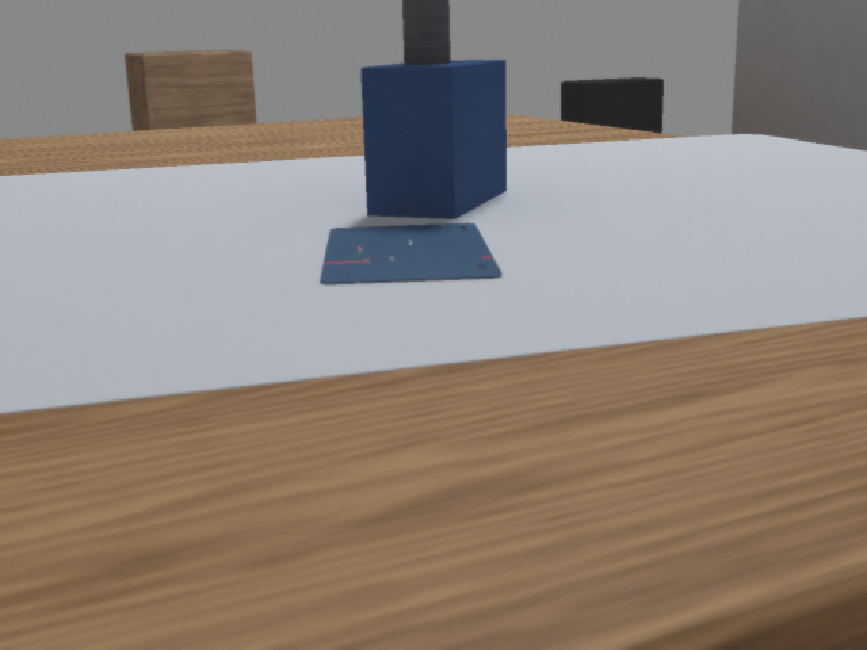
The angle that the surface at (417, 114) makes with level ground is 90 degrees.
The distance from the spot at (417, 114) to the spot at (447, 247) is 7.3 cm.
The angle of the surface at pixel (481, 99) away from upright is 0 degrees.
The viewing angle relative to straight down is 74 degrees.
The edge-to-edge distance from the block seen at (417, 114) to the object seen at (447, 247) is 1.3 cm.
